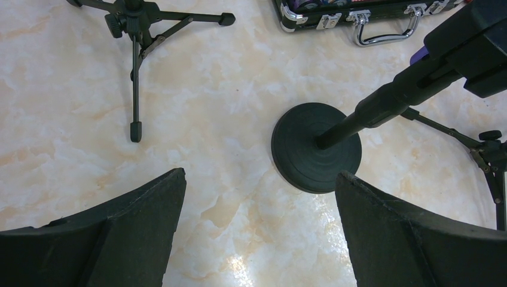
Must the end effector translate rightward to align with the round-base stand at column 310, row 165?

yes

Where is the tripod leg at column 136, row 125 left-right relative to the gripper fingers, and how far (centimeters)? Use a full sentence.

To be in line with the tripod leg at column 136, row 125, the fingertips should slide 12.7cm to the left.

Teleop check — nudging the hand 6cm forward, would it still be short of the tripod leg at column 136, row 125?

yes

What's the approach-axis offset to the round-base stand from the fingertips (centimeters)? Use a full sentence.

In the gripper's forward direction, the gap from the tips to the round-base stand measures 8.7cm.

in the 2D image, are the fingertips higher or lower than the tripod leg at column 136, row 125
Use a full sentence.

The fingertips are lower in the 2D image.

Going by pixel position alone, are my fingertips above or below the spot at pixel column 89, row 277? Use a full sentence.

The fingertips appear above the spot at pixel column 89, row 277 in the shot.

